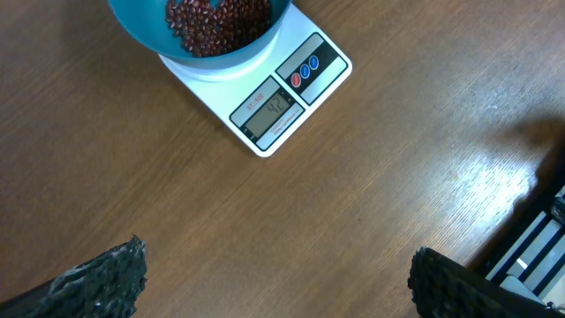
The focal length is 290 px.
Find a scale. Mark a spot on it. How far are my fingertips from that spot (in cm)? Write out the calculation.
Where the fingertips would meet: pixel (280, 261), depth ≈ 9.5 cm
Scale: pixel (263, 94), depth ≈ 31.8 cm
Ahead = object depth - fingertip depth = 31.8 - 9.5 = 22.3 cm
Right of the fingertips ≈ -2.1 cm
Down from the fingertips ≈ -10.6 cm
Straight-line distance = √(ahead² + right² + down²) = √(22.3² + (-2.1)² + (-10.6)²) = 24.8 cm
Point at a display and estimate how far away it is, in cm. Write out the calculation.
Position in the image: (277, 105)
Edges: (250, 131), (283, 99)
Size in pixels = √((283 - 250)² + (131 - 99)²) = 46 px
Real size ≈ 5.1 cm
Distance = focal length × real size / size in pixels = 290 × 5.1 / 46 = 32.2 cm
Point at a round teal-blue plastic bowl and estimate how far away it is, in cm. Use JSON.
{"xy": [139, 13], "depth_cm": 27.6}
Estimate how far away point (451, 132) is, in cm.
33.9
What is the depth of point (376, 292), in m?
0.318
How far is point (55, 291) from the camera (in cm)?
6.2
